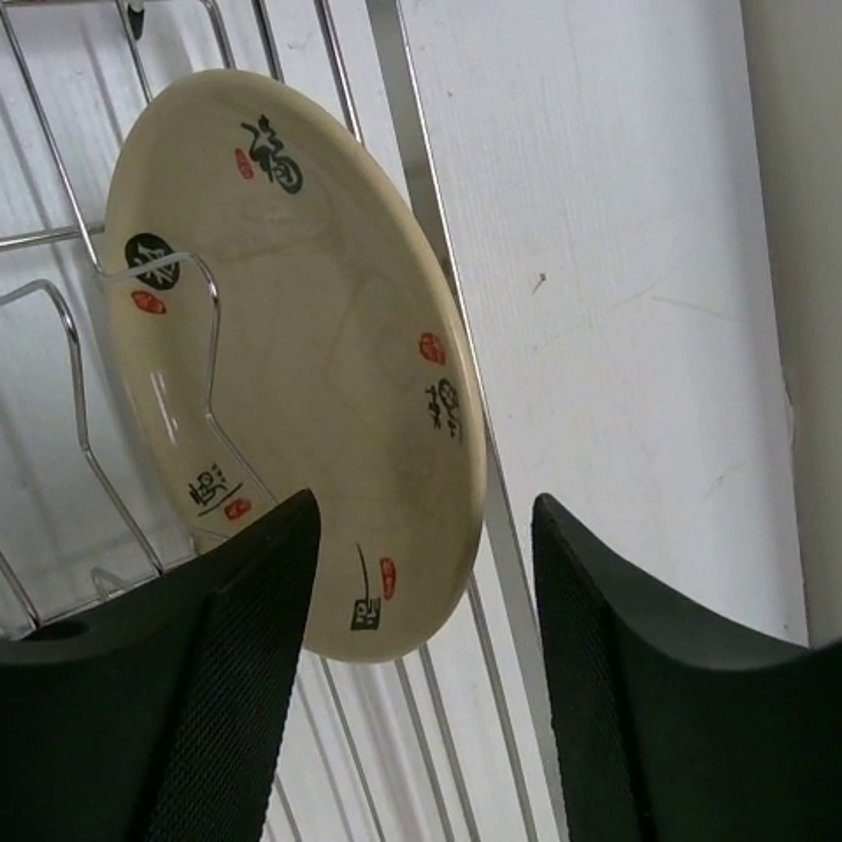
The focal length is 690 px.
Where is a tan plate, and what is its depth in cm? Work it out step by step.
Position in the image: (344, 381)
Edges: (180, 81), (413, 646)
Apparent size = sqrt((413 - 180)**2 + (646 - 81)**2) = 611 px
True size ~ 14.4 cm
Depth = focal length * true size / apparent size = 690 * 14.4 / 611 = 16.3 cm
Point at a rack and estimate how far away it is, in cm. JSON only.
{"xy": [330, 688], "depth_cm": 29.1}
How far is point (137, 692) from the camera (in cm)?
6.5
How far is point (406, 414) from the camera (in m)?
0.160
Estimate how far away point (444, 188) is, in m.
0.289
